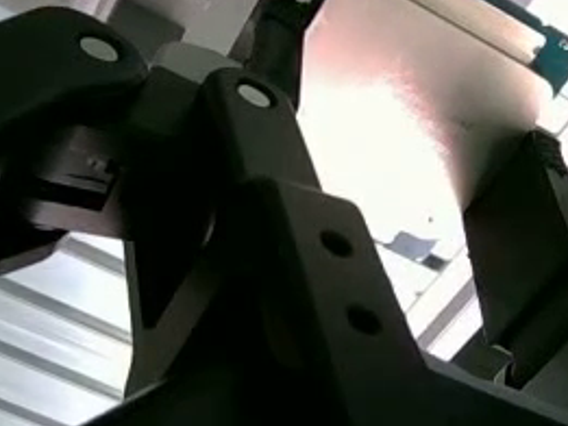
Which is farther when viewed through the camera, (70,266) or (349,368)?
(70,266)

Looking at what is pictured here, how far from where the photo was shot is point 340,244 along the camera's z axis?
90mm

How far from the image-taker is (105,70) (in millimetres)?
106

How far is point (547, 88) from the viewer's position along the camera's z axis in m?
0.149

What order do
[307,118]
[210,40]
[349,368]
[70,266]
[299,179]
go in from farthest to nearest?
[70,266] > [210,40] > [307,118] > [299,179] > [349,368]

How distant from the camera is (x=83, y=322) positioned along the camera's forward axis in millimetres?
431

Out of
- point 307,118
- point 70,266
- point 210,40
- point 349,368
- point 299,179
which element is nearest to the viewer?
point 349,368

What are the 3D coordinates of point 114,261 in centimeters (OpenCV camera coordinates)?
(-7.9, 2.3, 41.0)

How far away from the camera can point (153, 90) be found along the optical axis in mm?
114

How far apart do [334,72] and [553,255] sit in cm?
4.6

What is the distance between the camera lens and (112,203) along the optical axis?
0.111m

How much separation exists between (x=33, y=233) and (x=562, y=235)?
0.251ft

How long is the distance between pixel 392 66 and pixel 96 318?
12.43 inches

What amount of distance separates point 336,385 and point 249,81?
0.056 metres

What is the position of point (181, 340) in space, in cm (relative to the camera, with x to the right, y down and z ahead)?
(-1.1, 1.4, 9.8)

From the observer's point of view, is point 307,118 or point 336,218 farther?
point 307,118

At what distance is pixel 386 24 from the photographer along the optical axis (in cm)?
14.2

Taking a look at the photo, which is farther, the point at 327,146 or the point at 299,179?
the point at 327,146

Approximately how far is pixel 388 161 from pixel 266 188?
0.063m

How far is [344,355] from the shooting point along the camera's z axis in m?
0.075

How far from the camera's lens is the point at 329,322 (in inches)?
3.04

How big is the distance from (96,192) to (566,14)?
267 mm

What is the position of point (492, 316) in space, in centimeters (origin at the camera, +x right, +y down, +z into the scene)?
(3.4, 1.7, 13.9)
